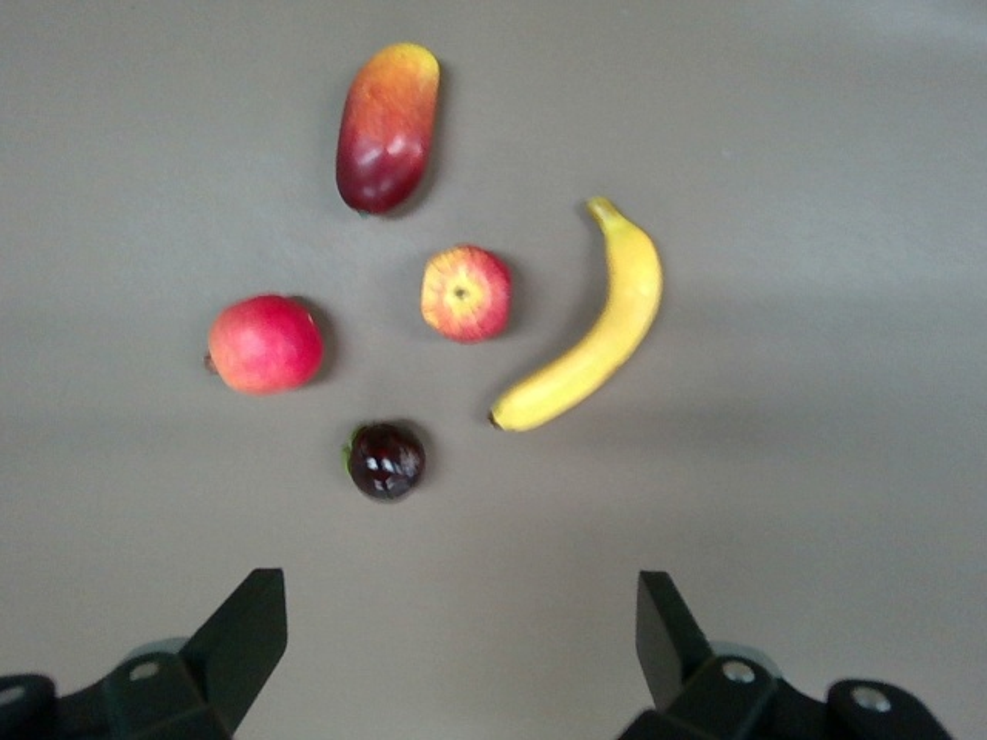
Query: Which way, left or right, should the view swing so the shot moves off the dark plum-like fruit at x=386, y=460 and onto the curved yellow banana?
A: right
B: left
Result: A
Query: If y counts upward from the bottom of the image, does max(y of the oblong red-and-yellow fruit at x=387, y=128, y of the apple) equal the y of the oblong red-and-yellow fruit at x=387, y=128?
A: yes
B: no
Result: A
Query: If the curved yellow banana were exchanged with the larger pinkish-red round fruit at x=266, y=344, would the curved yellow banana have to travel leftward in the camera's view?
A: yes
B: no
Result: A
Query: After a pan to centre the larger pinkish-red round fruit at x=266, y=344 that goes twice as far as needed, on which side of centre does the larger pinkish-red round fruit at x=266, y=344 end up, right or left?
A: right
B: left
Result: A
